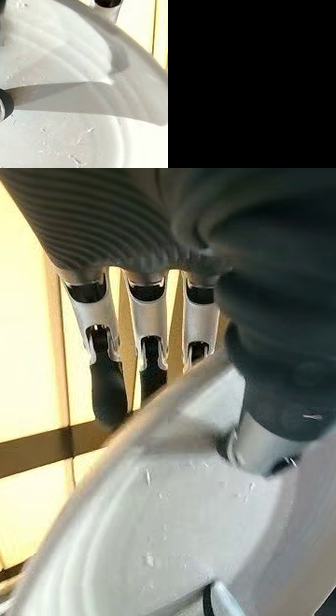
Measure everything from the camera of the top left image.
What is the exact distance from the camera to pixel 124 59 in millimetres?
94

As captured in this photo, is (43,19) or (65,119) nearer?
(43,19)

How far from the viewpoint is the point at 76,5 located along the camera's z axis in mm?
82

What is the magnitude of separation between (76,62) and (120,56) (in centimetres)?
2.3

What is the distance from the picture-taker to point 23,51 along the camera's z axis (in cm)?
11.7

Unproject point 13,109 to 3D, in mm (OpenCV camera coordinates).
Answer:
(-44, 16, 138)

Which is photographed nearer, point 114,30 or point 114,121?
point 114,30

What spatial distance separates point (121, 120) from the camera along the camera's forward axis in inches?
5.21

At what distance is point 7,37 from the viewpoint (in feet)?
0.368

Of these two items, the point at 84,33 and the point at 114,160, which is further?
the point at 114,160

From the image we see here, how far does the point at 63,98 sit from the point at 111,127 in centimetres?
3.2

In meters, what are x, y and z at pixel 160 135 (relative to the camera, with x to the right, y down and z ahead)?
(0.038, 0.027, 0.127)

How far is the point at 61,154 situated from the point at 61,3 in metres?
0.104

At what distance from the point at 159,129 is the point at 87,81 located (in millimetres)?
44

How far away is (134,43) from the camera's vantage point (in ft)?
0.290

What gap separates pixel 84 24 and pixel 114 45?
1.3 cm

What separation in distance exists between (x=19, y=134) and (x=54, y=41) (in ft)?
0.256

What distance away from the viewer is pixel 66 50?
0.344 feet

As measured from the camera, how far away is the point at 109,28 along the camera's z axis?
0.083 meters

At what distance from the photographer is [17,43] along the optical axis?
0.114 metres

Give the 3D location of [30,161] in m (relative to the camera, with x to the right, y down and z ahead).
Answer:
(-0.039, 0.058, 0.162)
